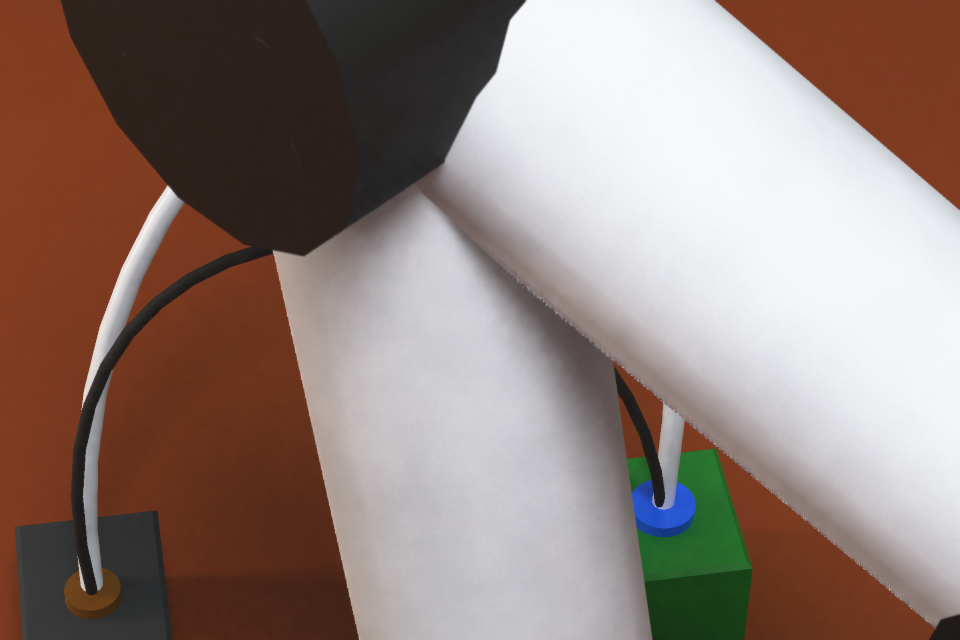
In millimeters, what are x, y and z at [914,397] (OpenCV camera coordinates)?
(102, 18, 685)

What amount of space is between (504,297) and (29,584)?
40.4 cm

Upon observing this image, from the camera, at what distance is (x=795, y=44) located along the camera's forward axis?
1.366 m

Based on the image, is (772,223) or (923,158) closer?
(772,223)

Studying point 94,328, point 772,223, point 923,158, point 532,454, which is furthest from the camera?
point 923,158

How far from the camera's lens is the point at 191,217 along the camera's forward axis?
1276mm

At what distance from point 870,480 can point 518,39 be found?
5.33 inches

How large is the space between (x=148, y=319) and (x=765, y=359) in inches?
12.06

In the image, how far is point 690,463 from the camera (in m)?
1.107

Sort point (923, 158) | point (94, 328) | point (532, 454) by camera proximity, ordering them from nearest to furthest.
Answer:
point (532, 454), point (94, 328), point (923, 158)

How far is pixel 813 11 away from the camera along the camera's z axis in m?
1.384

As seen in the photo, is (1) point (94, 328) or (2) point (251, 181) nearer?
(2) point (251, 181)

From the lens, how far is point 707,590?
1077mm

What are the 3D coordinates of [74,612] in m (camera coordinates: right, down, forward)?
(-0.148, 0.107, 1.063)

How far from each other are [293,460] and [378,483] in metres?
0.417

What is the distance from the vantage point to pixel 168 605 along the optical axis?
107.0 centimetres

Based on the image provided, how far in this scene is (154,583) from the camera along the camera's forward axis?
3.526ft

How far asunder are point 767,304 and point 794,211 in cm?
2.3

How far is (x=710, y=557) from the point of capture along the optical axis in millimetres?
1073

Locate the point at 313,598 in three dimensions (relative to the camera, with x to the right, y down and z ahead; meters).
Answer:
(-0.064, 0.108, 1.123)

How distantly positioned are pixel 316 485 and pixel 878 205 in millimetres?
509

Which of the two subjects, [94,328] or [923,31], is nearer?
[94,328]

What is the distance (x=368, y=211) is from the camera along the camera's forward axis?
2.200 feet
